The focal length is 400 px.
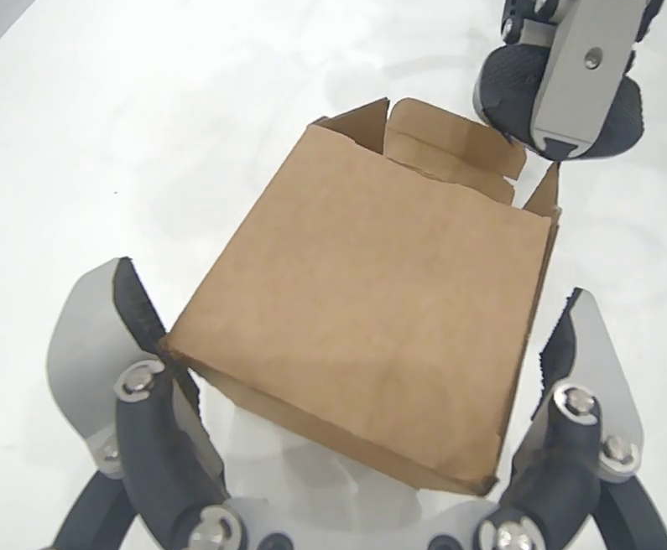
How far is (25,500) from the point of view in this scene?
5.83 inches

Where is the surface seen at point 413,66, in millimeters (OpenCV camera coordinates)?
(53, -141, 264)

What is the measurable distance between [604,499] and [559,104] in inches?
4.22

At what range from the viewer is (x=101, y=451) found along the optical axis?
78mm

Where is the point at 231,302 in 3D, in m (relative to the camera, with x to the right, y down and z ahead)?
(-0.024, 0.007, 0.098)

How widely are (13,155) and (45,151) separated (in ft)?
0.056

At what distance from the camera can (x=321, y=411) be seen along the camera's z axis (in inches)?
3.44

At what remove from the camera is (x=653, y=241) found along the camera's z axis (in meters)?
0.206

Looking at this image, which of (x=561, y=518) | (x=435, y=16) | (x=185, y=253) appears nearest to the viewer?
(x=561, y=518)

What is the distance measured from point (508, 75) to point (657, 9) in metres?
0.047

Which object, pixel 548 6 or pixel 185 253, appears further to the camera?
pixel 185 253

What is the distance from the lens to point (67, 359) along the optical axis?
3.21 inches

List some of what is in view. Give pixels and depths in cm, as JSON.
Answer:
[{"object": "white table", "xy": [103, 100], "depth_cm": 24.3}, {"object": "brown cardboard carton", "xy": [371, 259], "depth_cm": 10.2}]

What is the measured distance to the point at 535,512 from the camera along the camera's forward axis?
61mm

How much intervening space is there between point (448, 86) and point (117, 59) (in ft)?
0.702

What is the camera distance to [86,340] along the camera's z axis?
84 millimetres

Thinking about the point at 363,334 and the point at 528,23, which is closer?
the point at 363,334

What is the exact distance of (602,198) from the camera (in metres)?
0.219
